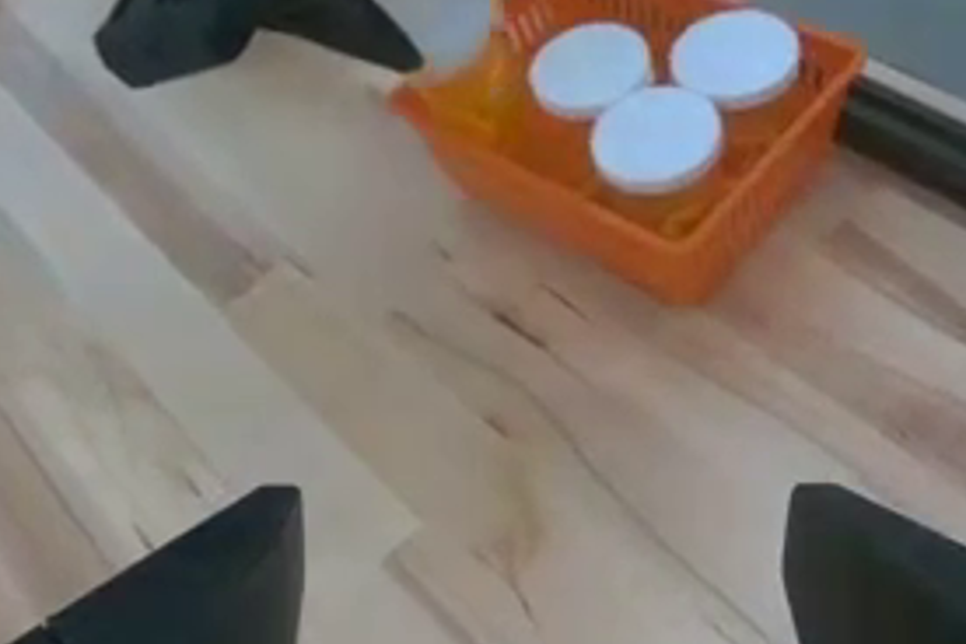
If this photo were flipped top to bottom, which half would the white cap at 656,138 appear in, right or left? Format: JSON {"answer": "right"}
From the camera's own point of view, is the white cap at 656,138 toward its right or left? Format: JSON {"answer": "right"}
